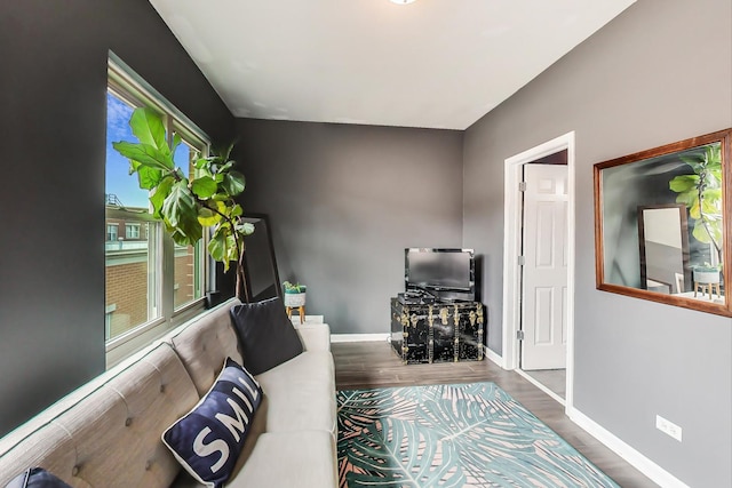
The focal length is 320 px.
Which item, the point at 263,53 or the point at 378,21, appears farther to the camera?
the point at 263,53

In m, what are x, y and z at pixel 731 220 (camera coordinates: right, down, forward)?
(1.65, -0.11, 1.46)

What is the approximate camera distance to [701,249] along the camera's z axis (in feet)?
5.24

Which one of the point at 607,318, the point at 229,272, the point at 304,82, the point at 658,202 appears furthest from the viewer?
the point at 229,272

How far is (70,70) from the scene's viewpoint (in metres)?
1.37

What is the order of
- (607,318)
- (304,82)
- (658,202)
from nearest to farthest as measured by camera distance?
(658,202), (607,318), (304,82)

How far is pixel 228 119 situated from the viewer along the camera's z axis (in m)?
3.68

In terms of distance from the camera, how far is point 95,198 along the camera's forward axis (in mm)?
1539

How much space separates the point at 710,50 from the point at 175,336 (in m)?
2.99

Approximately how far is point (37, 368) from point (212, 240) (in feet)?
5.35

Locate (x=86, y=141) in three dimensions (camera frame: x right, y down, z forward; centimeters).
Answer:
(-127, -47, 147)

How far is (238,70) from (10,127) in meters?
2.02

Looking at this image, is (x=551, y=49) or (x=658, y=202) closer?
(x=658, y=202)

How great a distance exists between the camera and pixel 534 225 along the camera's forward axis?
11.0ft

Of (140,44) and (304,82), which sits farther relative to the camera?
(304,82)

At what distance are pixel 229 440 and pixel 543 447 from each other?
1.93 metres

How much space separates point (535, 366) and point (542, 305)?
0.63 meters

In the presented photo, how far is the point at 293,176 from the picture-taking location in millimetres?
4074

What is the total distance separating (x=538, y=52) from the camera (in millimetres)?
2451

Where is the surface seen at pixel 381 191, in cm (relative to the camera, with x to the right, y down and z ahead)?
(20, -68, 421)

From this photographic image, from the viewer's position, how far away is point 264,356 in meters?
2.19

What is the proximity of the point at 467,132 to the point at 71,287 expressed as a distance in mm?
4183

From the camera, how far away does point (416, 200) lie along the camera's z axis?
4.27 metres
